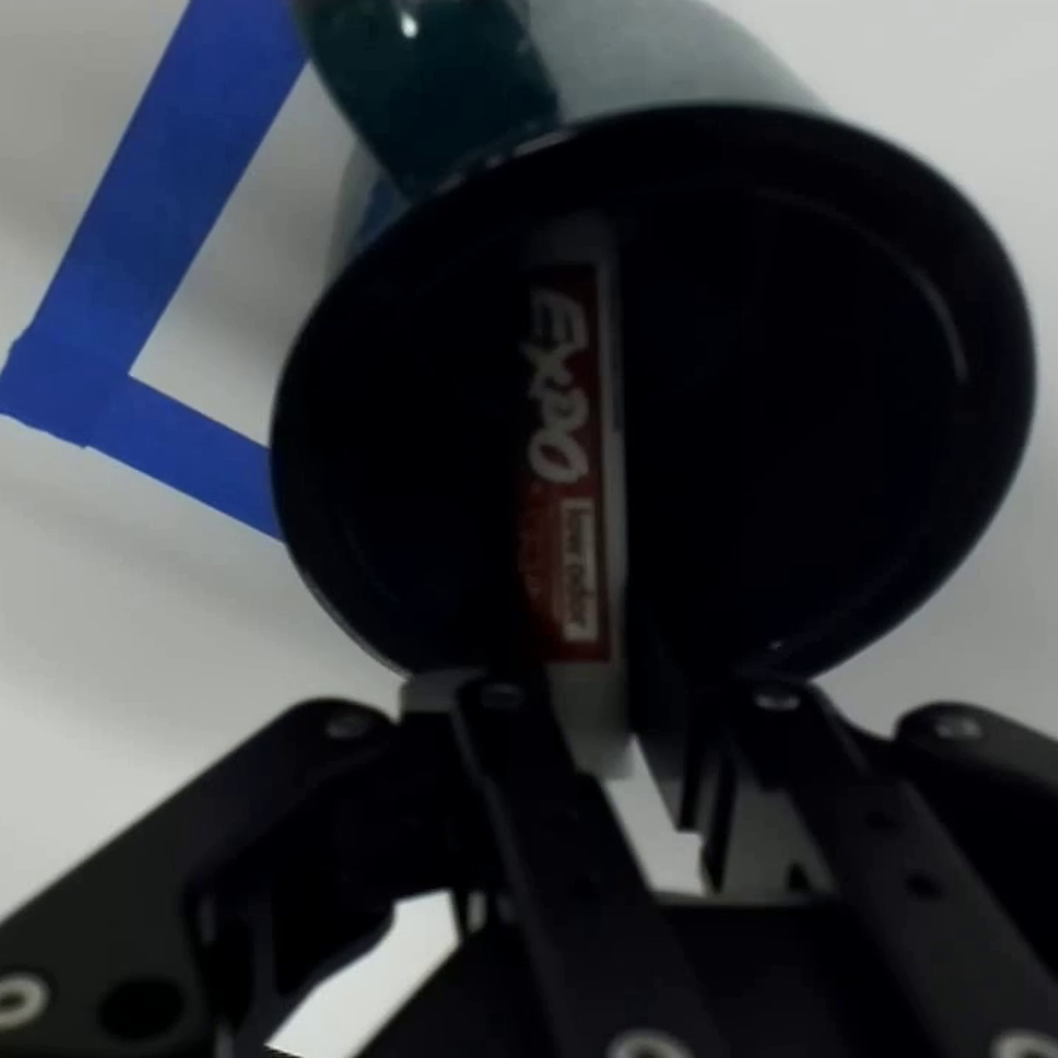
- the red-brown label length estimate (centimeters): 6
- object width the red-brown label (centimeters): 1
- real distance the blue tape at x=68, y=391 to the red-brown label at x=565, y=501 (centimeters): 14
